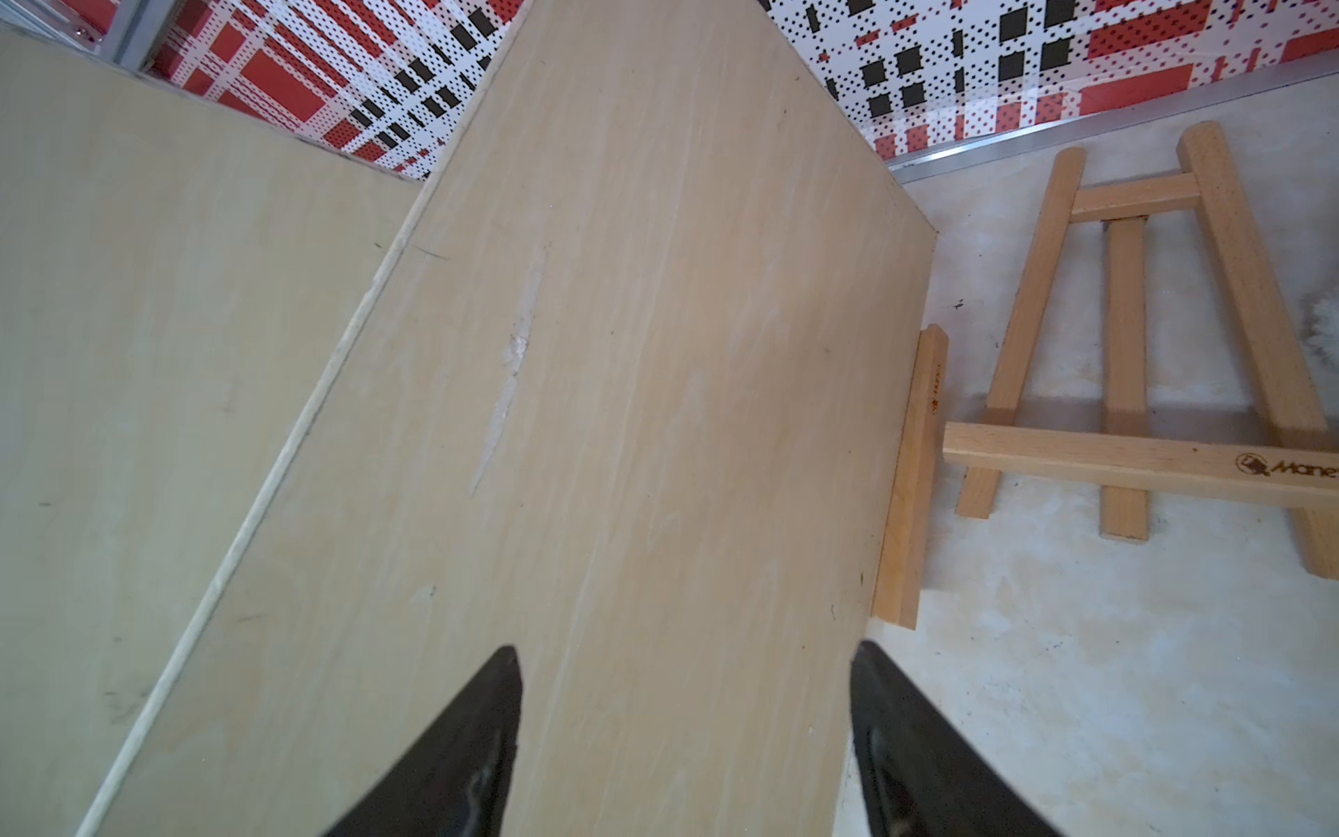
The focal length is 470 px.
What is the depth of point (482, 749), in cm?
8.1
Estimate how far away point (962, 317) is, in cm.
38.5
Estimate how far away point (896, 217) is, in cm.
33.2
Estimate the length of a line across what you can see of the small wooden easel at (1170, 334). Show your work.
Real span ≈ 27.4 cm
Endpoints: (1135, 541), (1207, 122)
Span in pixels = √((1207 - 1135)² + (541 - 122)²) = 425 px
